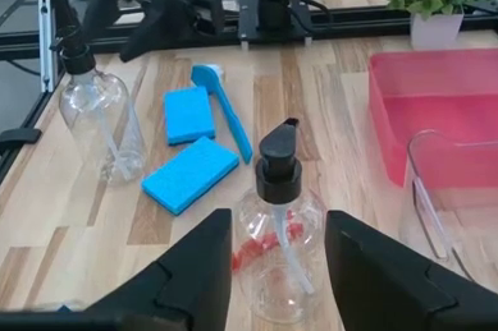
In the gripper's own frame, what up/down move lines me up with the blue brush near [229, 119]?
Down 82mm

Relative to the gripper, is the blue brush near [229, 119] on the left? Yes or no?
Yes

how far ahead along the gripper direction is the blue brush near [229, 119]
Approximately 415mm

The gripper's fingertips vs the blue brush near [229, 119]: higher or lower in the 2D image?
Lower

